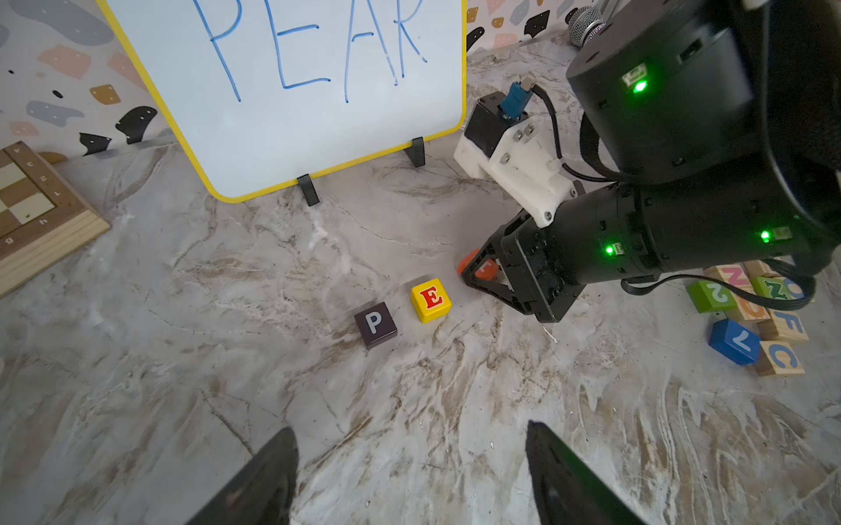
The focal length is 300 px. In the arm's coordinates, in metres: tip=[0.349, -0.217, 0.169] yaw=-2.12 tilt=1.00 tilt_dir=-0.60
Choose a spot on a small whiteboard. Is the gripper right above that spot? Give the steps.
Small whiteboard: at (292, 114)
Going straight down, the gripper lands at: (398, 450)
Offset right in the image ≈ -0.113 m
Offset up in the image ≈ 0.264 m
Image right, in the arm's axes = (cos(yaw), sin(yaw)) = (cos(-2.12), sin(-2.12)) = (-0.522, -0.853)
Image up, in the arm's axes = (-sin(yaw), cos(yaw)) = (0.853, -0.522)
Move = offset right × image right + offset up × image up = -0.113 × (-0.522, -0.853) + 0.264 × (0.853, -0.522) = (0.284, -0.041) m
New position = tip + move = (0.349, -0.217) + (0.284, -0.041) = (0.633, -0.258) m
Length of the move = √(0.284² + (-0.041)²) = 0.287 m
Lined up (within 0.02 m)? 0.287 ≥ 0.02, so no
